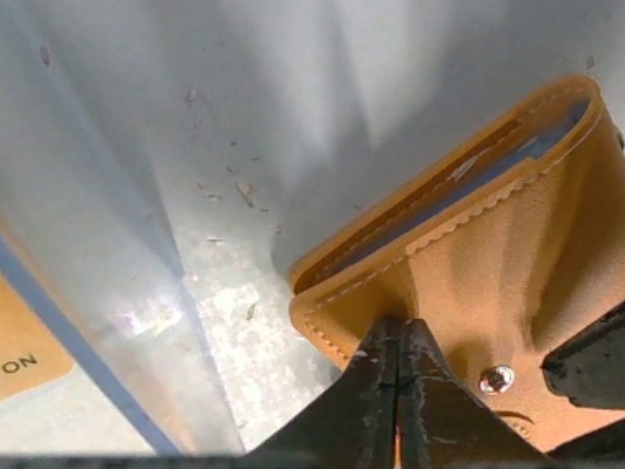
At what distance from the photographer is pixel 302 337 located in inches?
6.28

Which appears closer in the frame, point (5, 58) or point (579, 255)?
point (5, 58)

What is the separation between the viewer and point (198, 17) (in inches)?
4.46

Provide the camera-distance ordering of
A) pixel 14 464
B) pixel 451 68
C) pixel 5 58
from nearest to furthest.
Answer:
pixel 14 464 < pixel 5 58 < pixel 451 68

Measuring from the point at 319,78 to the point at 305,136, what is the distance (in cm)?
1.1

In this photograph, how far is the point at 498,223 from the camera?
0.138 metres

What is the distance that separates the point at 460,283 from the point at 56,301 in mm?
77

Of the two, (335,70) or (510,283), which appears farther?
(510,283)

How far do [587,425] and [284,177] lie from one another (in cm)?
10.5

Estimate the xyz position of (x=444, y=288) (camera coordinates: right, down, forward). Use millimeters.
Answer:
(28, 11, 144)

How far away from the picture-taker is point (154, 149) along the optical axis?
0.405 ft

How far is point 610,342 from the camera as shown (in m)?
0.138

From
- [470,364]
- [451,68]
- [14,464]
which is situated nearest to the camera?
[14,464]

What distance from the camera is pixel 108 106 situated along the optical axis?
11.7 centimetres

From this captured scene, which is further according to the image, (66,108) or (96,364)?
(96,364)

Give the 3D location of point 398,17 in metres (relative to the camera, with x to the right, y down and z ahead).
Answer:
(0.015, -0.038, 0.123)

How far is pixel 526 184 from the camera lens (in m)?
0.134

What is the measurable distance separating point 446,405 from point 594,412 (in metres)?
0.097

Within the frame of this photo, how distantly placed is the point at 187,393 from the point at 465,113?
0.275 ft

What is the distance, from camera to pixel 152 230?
0.132 meters

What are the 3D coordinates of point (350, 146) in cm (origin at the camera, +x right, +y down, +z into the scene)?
(0.8, -1.7, 13.5)

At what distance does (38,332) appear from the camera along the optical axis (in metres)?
0.132

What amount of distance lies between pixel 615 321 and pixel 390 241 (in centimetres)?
4.8
